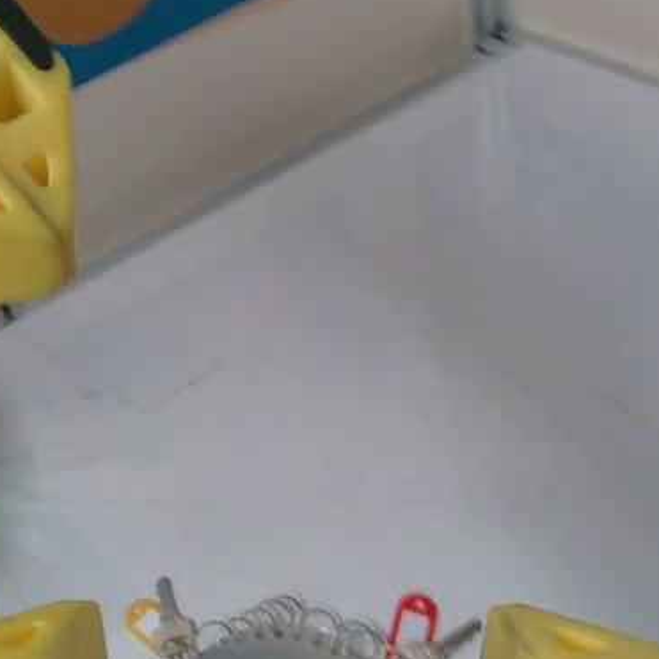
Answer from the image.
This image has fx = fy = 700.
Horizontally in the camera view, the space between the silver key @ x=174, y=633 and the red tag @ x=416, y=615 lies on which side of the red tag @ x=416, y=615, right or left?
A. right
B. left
B. left
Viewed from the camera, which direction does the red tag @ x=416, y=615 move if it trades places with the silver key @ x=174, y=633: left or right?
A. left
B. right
A. left
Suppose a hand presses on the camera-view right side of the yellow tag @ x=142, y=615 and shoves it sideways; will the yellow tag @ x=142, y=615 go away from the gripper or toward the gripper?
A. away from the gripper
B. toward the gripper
A. away from the gripper
